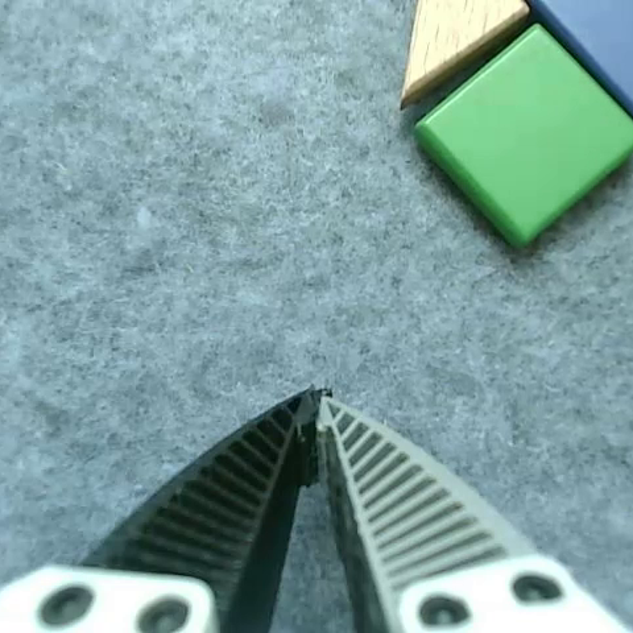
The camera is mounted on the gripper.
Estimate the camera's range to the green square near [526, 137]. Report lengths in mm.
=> 127 millimetres
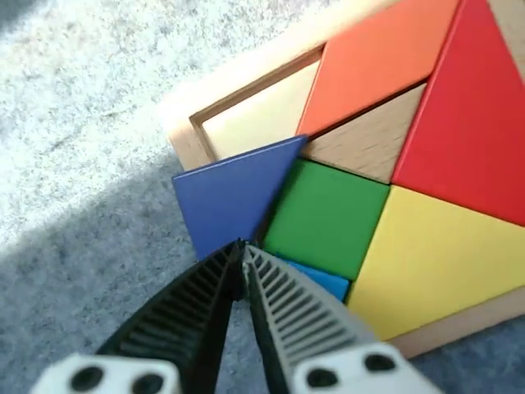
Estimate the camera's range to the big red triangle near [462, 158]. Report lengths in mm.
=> 121 millimetres
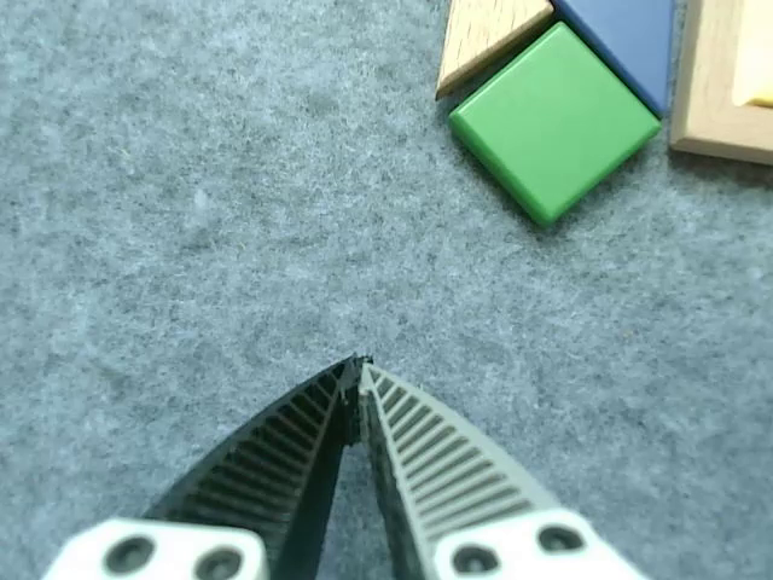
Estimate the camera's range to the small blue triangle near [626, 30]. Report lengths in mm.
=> 128 millimetres
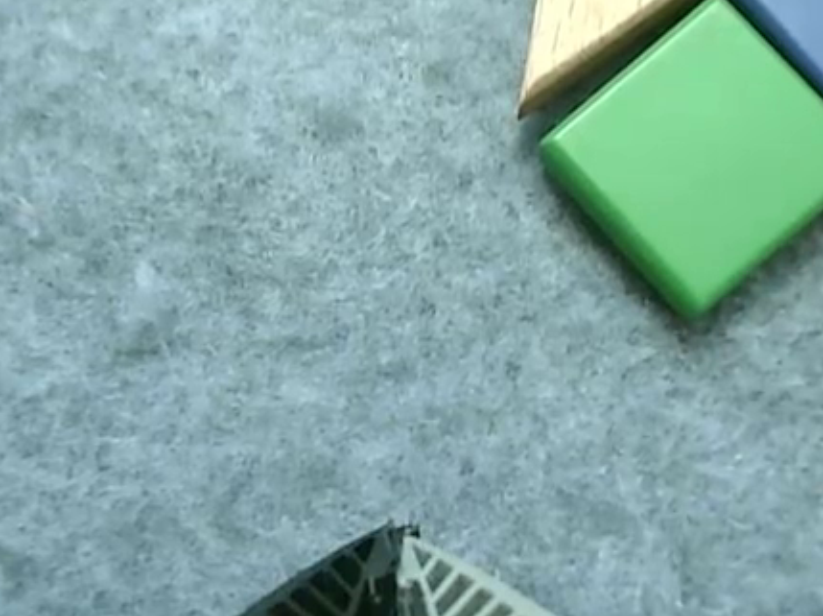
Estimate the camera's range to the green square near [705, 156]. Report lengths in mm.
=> 127 millimetres
